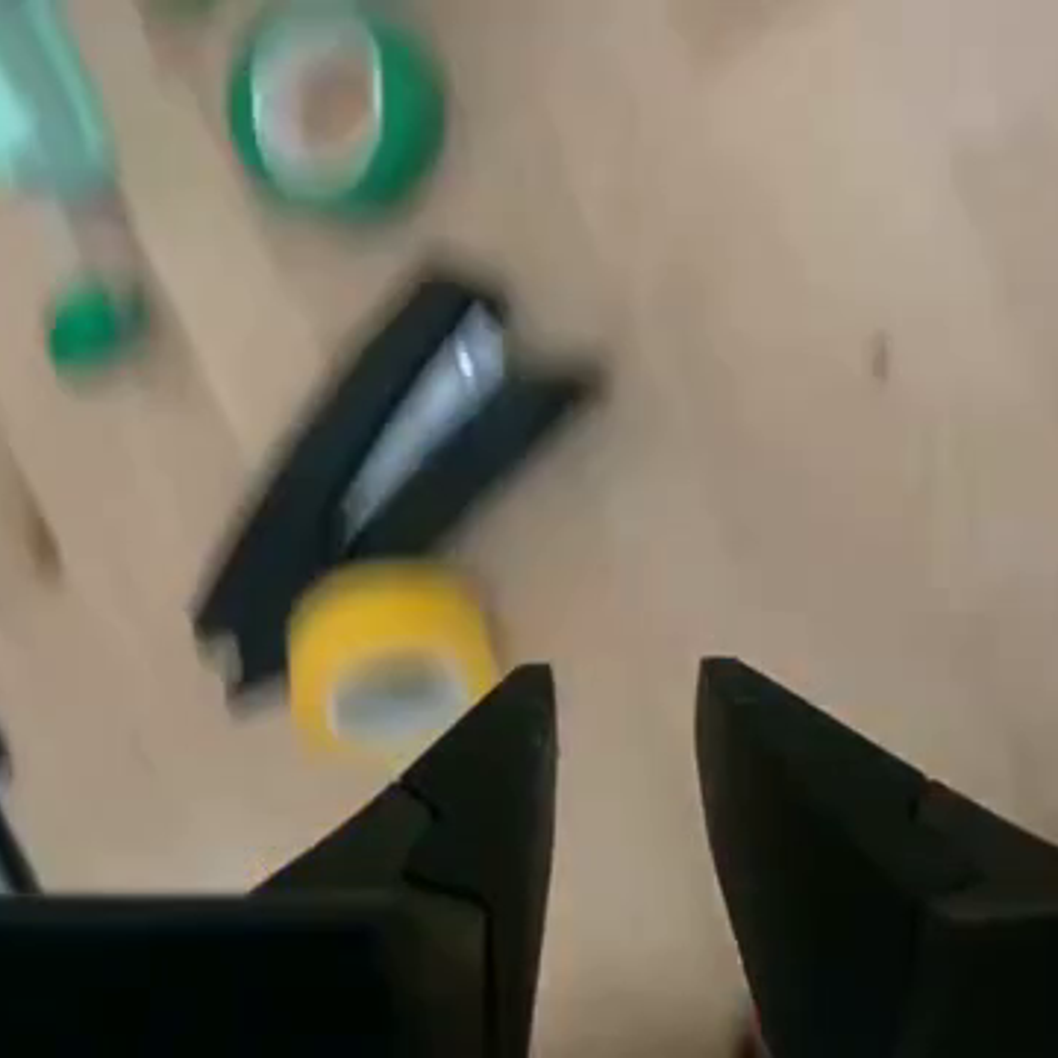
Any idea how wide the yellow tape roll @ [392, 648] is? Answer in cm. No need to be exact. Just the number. 6
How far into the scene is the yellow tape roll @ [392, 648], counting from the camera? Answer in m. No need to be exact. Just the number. 0.26
